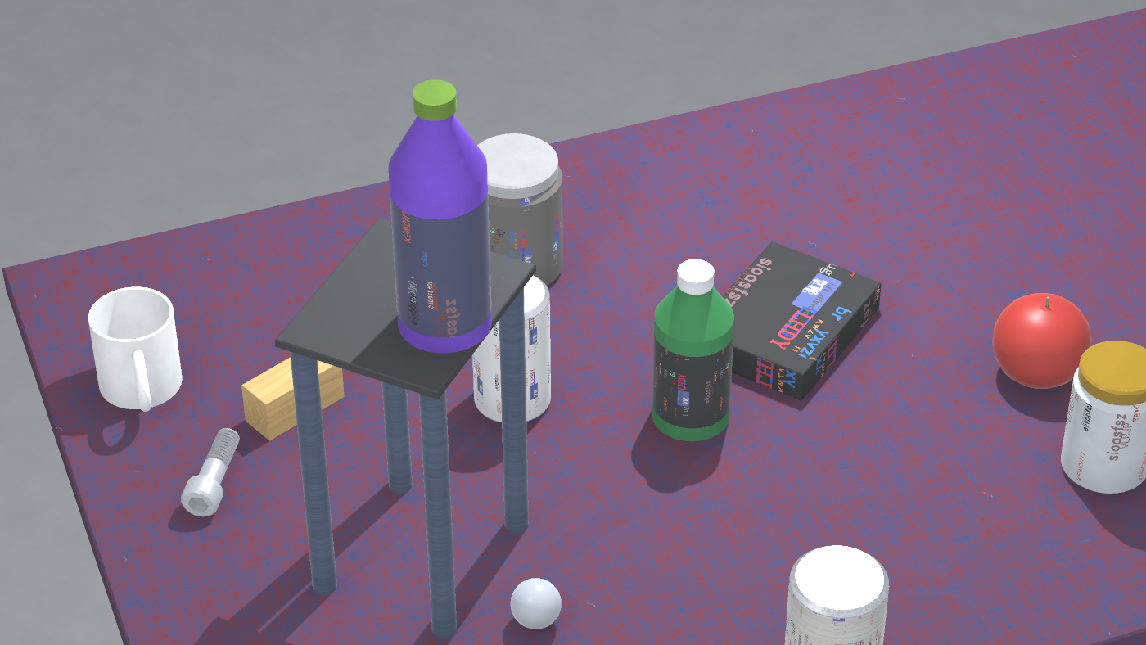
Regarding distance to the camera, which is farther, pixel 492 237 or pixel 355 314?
pixel 492 237

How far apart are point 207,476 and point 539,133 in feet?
5.498

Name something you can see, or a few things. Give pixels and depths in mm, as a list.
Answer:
- bottle (692, 357): 2202 mm
- jar (525, 201): 2339 mm

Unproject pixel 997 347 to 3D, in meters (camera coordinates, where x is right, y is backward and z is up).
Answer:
(0.363, -2.291, -0.021)

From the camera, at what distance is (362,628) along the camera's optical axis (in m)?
2.104

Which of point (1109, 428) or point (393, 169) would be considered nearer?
point (393, 169)

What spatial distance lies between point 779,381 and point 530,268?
366 millimetres

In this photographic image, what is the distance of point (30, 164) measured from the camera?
147.49 inches

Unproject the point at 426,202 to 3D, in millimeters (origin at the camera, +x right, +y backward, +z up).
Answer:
(-101, -1853, 83)

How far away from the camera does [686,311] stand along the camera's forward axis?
2189 millimetres

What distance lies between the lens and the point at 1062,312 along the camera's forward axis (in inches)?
89.49

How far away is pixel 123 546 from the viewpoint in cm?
217.2

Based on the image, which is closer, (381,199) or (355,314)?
(355,314)

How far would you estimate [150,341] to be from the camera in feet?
7.394

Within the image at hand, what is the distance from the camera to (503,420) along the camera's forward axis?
6.914 feet

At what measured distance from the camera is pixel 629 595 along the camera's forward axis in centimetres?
212.9

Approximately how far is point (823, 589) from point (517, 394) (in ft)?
0.941

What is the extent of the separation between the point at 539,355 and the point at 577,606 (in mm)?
233
